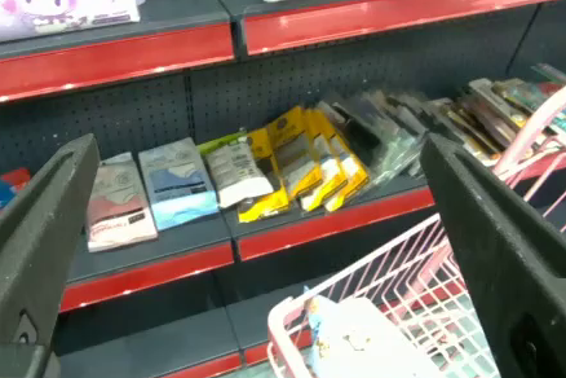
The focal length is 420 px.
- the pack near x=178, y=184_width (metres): 0.117
